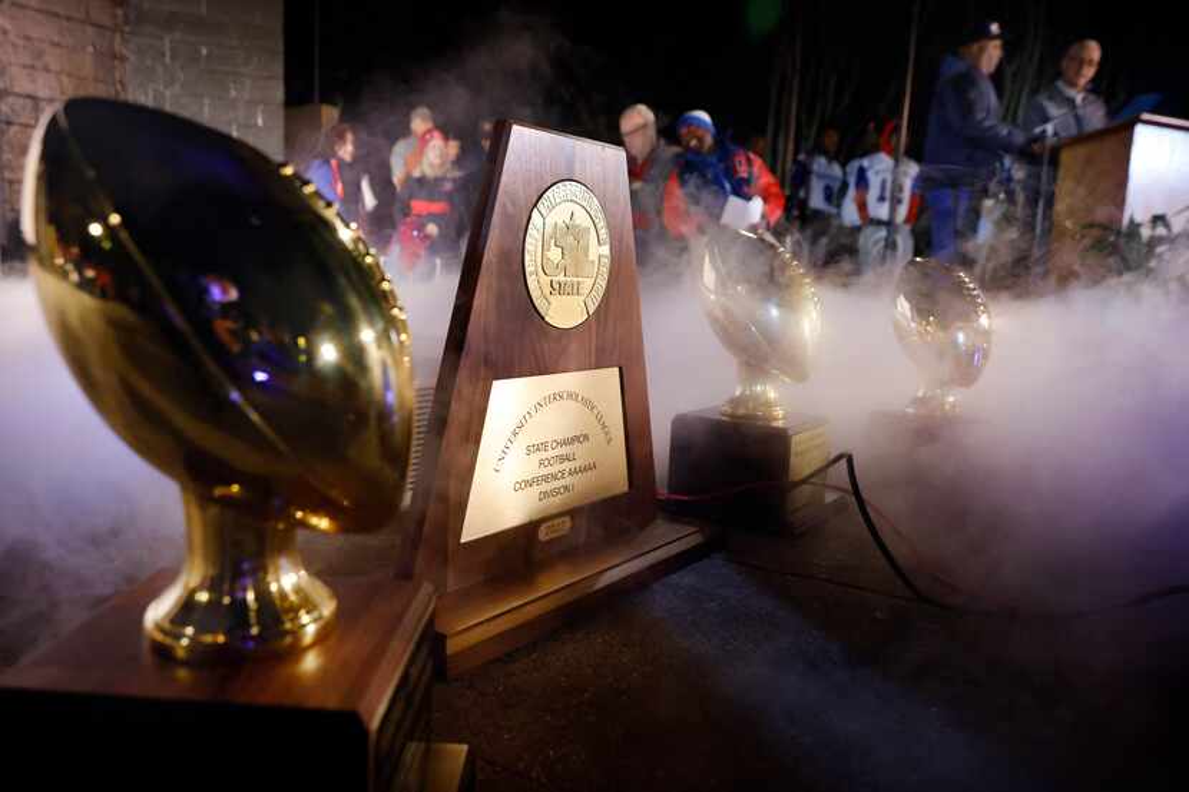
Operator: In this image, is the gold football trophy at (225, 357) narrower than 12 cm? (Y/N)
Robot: N
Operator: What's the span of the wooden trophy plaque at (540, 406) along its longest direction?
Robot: 47 cm
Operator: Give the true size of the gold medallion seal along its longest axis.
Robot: 14 cm
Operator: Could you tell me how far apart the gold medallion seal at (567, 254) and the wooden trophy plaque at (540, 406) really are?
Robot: 15 cm
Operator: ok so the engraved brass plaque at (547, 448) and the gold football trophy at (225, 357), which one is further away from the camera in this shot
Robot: the engraved brass plaque
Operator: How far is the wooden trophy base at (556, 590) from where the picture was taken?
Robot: 90 cm
